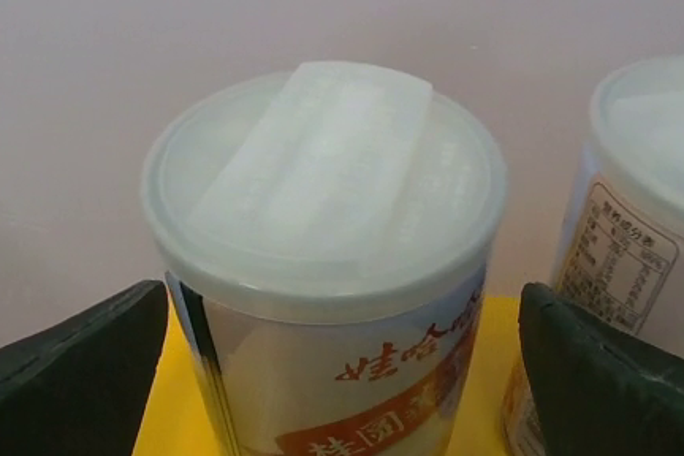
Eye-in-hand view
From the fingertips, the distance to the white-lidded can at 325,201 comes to 5.2 centimetres.
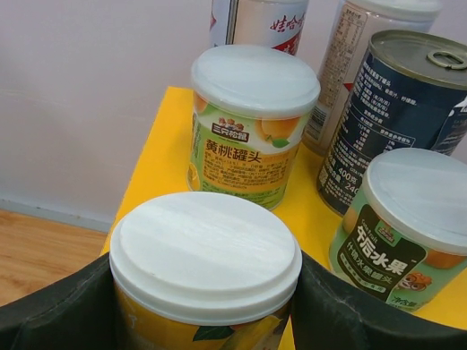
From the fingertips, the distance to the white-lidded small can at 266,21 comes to 16.0 centimetres.
